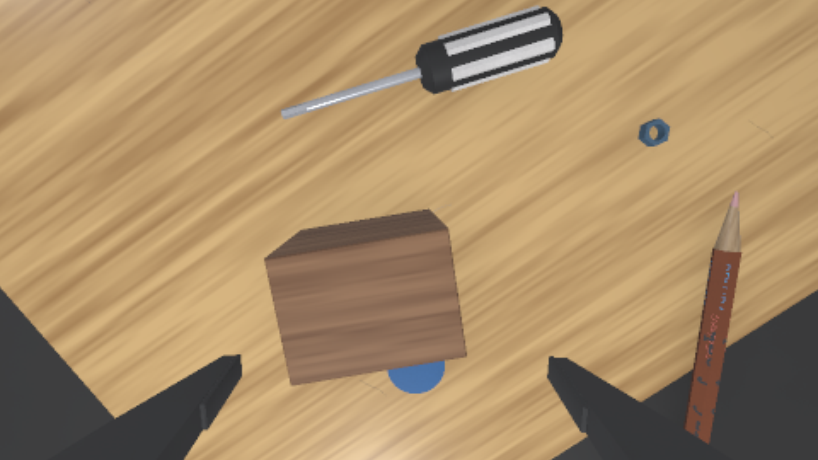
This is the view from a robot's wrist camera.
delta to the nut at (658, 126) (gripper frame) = 0.11 m to the right, 0.07 m up, 0.06 m forward
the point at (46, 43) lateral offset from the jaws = 0.13 m to the left
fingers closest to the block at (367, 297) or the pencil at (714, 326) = The block
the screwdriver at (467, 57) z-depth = 0.16 m
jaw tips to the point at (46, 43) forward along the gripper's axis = 0.06 m
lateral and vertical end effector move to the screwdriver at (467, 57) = 0.03 m to the right, 0.10 m up
